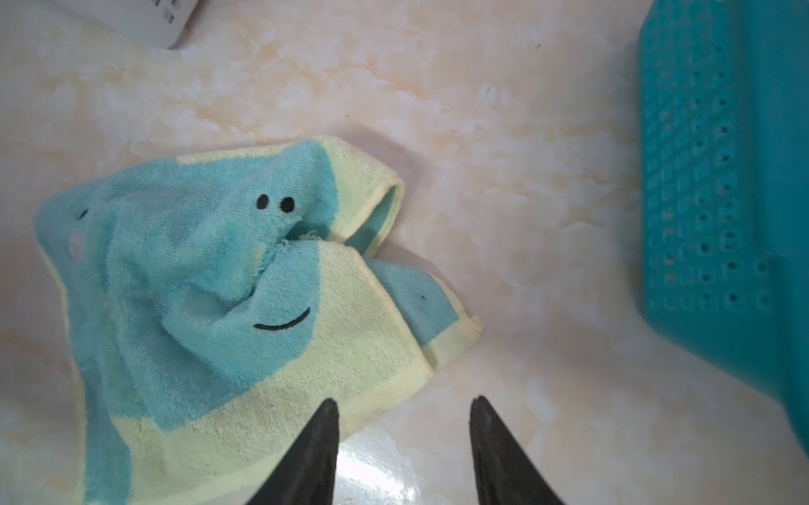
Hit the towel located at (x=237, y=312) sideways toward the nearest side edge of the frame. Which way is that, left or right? Left
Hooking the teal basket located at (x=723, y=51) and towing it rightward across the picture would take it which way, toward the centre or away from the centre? Away from the centre
